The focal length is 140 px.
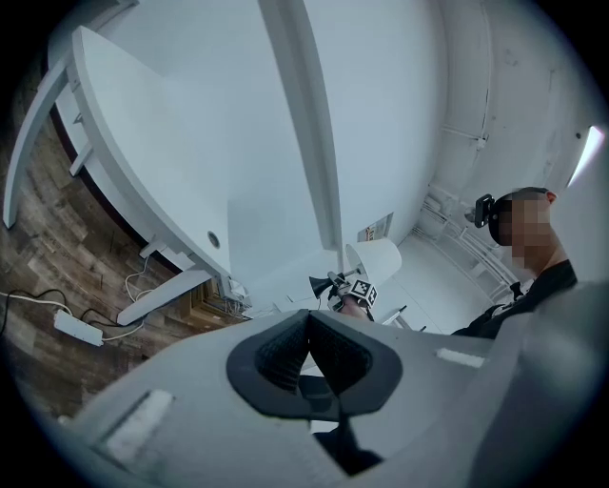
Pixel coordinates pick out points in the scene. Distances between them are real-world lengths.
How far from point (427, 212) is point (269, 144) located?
231.6 cm

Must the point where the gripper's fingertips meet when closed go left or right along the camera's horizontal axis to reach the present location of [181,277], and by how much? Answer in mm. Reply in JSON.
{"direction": "left", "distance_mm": 432}

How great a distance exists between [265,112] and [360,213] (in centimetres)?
103.7

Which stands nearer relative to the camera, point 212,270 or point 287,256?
point 212,270

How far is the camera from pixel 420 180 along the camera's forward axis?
4.547ft

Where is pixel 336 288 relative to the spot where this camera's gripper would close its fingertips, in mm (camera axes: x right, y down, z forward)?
(105, 123, 398)

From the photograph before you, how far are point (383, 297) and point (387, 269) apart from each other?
5.329ft

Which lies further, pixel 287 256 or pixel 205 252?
pixel 287 256

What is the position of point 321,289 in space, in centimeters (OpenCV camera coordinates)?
(6.3, 19.6, 55.9)

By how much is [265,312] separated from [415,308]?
78.81 inches

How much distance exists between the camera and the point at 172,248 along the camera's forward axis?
1.105ft

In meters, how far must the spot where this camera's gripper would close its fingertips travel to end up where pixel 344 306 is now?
0.403

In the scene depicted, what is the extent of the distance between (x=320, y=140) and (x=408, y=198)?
134.7 cm

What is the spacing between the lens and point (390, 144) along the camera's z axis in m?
0.900

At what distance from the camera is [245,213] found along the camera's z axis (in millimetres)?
926

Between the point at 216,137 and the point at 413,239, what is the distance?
289.1cm

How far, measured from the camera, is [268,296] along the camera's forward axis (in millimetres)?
1583

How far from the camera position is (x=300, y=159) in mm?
857

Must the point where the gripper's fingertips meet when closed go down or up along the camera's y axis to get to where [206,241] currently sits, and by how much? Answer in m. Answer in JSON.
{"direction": "up", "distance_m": 0.050}

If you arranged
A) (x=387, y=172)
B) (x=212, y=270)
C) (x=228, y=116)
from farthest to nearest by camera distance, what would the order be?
(x=387, y=172) → (x=228, y=116) → (x=212, y=270)

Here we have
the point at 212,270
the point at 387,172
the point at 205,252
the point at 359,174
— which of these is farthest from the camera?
the point at 387,172

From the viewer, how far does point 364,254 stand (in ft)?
1.642

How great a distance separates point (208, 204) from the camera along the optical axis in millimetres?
506

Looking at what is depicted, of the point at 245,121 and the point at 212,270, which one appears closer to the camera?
the point at 212,270

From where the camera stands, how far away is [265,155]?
755 millimetres

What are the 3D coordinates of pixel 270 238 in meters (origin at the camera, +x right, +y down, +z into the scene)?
(-0.285, -0.013, 1.158)

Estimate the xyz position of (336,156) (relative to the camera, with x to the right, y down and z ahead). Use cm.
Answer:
(18.7, -50.6, 79.2)
